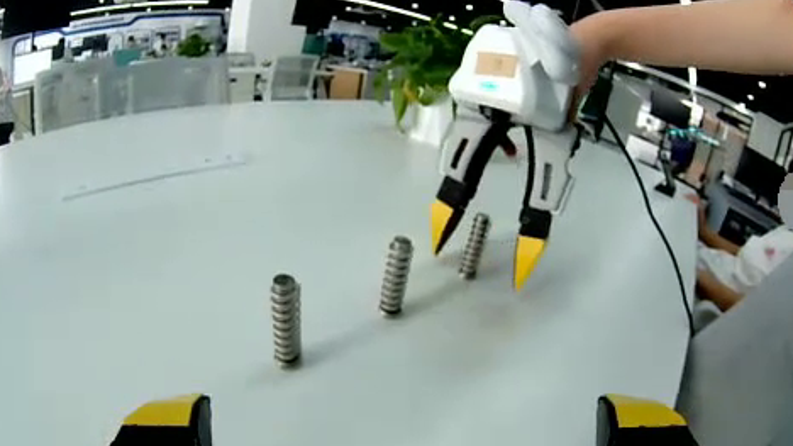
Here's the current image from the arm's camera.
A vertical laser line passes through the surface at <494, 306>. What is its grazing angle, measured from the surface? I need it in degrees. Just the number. 90
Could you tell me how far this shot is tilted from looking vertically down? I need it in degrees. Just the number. 65
